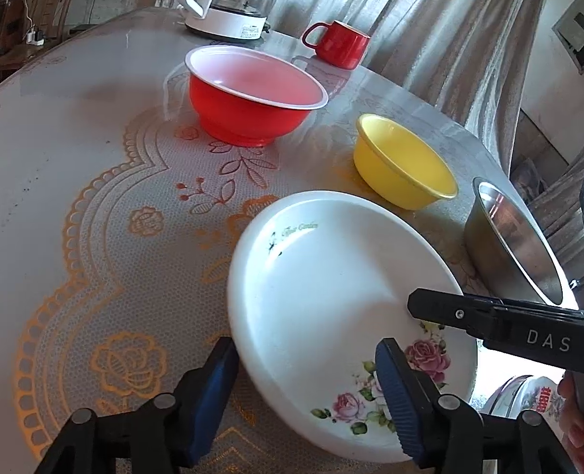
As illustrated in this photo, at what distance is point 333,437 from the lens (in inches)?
3.52

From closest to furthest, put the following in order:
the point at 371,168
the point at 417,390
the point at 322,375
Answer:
1. the point at 417,390
2. the point at 322,375
3. the point at 371,168

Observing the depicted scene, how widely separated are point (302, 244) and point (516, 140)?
278.5 centimetres

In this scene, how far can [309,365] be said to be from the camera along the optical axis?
0.431 feet

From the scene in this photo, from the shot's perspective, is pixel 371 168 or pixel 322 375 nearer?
pixel 322 375

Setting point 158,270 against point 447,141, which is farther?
point 447,141

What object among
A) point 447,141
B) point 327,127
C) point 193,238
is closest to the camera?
point 193,238

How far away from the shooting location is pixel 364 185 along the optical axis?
0.852 feet

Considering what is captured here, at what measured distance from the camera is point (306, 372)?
0.129 metres

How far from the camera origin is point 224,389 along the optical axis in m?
0.093

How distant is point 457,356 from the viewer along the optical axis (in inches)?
5.80

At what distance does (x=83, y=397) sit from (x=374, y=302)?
0.529ft

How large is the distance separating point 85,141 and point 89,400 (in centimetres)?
17.1

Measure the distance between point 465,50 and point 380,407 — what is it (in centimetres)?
185.6

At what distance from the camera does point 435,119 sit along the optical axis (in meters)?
0.592

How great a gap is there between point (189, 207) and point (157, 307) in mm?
66

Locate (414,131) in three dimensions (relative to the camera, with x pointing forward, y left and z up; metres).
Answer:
(0.443, -0.201, 0.180)

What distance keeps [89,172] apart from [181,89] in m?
0.143

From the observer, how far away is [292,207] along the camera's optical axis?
0.161 m

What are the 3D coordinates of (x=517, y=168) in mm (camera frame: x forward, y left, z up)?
(2059, -2009, 678)

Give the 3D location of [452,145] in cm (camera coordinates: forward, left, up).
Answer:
(51.4, -31.8, 19.1)

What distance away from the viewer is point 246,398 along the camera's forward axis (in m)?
0.114

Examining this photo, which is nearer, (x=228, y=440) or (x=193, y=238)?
(x=228, y=440)
